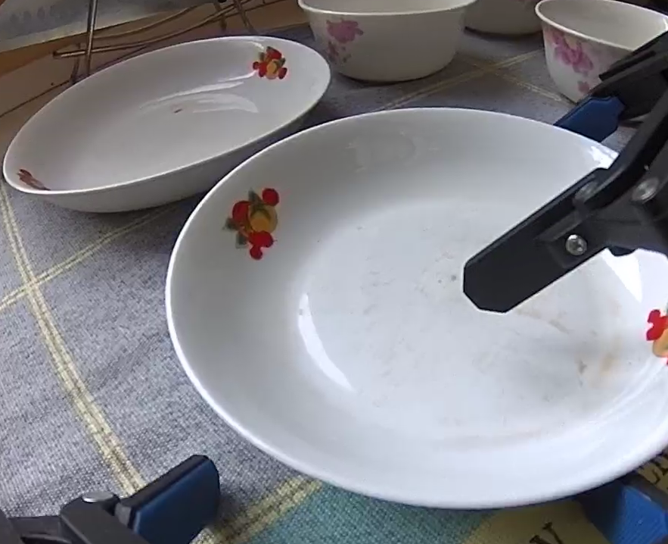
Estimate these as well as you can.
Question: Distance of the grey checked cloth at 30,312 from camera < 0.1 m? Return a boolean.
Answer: false

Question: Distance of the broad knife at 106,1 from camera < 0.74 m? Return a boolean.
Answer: true

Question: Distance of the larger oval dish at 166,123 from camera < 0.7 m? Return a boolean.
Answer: true

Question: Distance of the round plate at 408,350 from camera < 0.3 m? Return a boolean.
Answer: true

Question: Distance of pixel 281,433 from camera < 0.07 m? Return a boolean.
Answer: false

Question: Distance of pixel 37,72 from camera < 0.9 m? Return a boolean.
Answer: true

